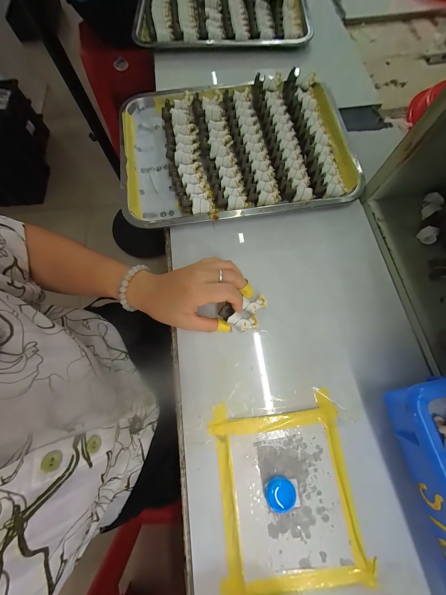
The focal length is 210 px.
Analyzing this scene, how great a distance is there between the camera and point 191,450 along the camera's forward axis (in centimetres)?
23.5

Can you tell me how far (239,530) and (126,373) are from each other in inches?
8.31

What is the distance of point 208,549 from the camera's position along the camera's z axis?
0.213 meters

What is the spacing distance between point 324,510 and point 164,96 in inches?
24.00

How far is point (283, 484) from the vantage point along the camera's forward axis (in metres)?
0.221

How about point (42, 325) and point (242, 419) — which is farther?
point (242, 419)

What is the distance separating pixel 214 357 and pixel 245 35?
23.90 inches

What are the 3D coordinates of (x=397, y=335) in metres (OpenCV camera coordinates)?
(0.216, 0.047, 0.265)

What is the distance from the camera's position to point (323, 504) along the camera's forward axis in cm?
21.9

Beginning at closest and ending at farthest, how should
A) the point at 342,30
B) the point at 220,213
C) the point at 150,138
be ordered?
the point at 220,213 < the point at 150,138 < the point at 342,30

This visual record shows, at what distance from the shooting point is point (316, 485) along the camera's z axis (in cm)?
22.3

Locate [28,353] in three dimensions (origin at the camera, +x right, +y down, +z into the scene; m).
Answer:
(-0.152, 0.044, 0.167)

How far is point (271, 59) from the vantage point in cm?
43.9

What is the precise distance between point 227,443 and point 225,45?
0.676 metres

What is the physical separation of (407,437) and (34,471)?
309 mm

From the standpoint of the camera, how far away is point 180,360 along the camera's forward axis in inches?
10.49

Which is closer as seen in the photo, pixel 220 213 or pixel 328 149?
pixel 220 213

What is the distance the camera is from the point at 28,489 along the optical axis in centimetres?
14.7

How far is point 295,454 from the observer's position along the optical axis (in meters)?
0.232

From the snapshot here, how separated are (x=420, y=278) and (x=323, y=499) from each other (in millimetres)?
285

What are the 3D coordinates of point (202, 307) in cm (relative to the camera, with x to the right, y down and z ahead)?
(-2.7, 1.4, 28.5)

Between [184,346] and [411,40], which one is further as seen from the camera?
[411,40]

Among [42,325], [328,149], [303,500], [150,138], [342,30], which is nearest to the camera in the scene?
[42,325]
